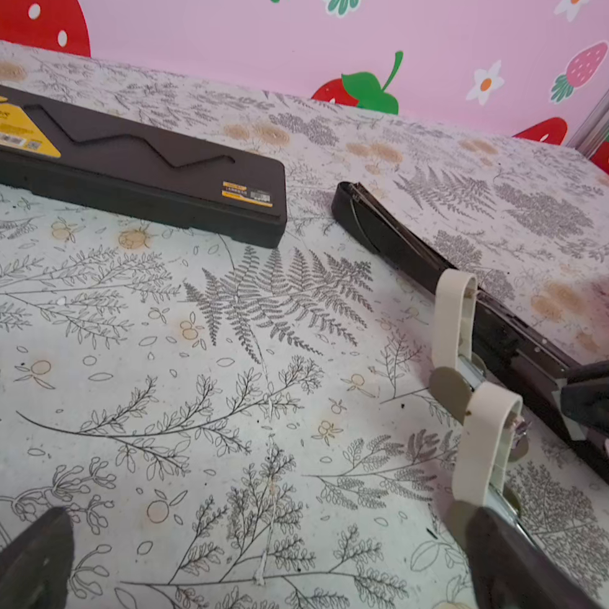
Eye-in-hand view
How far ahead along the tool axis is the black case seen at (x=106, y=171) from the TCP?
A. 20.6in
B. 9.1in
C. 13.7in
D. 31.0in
B. 9.1in

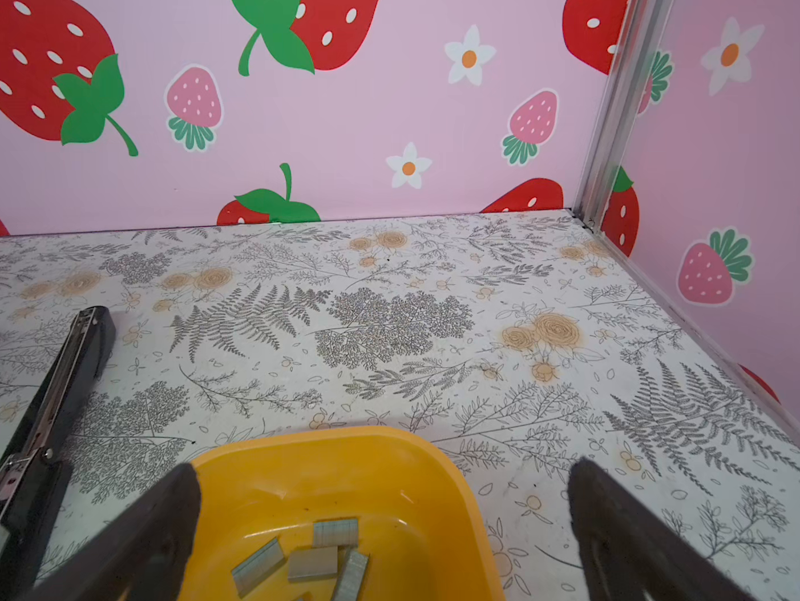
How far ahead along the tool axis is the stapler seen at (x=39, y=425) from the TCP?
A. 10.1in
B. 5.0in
B. 5.0in

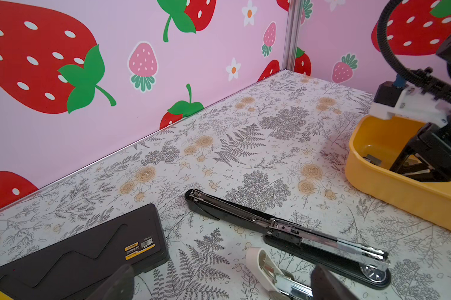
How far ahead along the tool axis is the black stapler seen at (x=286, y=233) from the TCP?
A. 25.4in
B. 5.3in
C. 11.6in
B. 5.3in

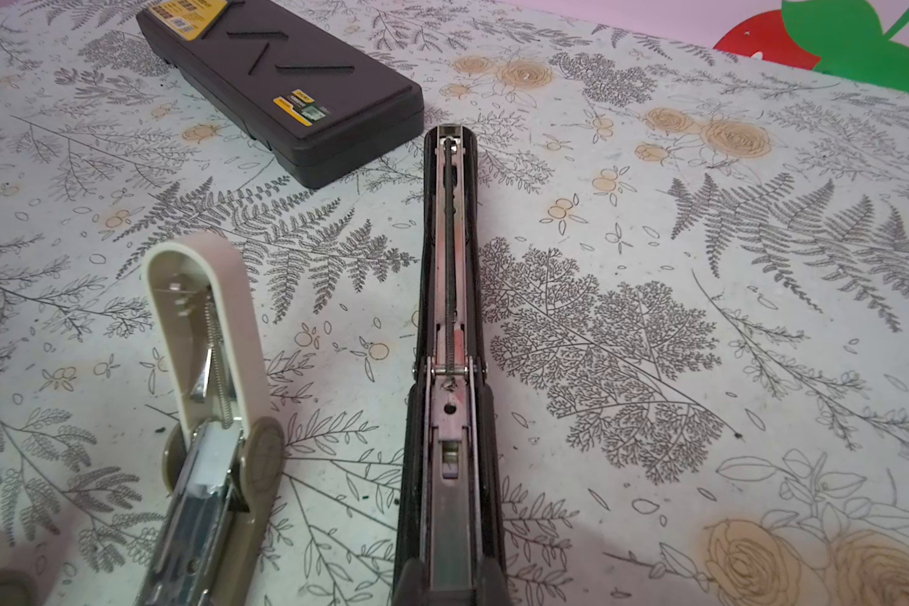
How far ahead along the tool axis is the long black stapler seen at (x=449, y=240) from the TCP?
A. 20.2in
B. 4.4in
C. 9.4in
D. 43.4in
B. 4.4in

